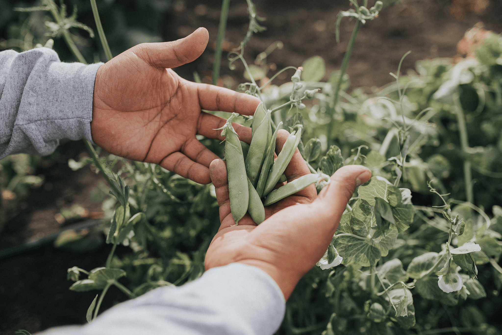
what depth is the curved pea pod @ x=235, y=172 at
25.0 cm
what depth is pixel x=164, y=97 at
29.5 cm
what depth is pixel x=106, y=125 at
28.9 cm
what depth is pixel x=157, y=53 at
26.6 cm
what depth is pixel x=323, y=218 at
20.6 cm
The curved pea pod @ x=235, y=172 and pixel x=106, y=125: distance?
11.7 cm
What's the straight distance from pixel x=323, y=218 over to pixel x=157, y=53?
16.8 cm
